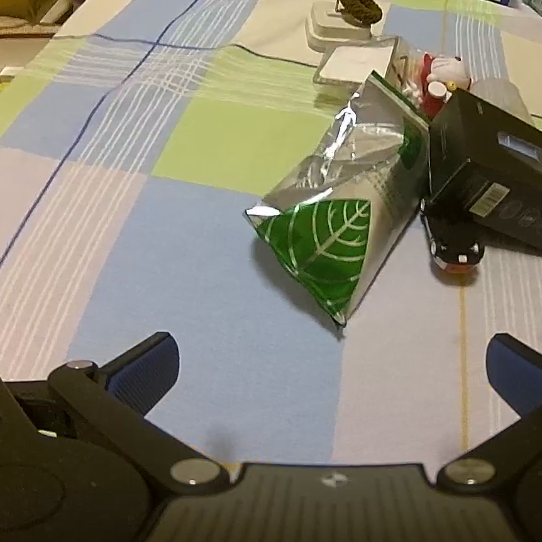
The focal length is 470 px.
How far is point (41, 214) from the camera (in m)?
0.272
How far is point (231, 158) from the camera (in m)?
0.330
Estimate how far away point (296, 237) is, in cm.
25.2
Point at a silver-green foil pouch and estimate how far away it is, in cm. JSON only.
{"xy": [333, 221], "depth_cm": 25.9}
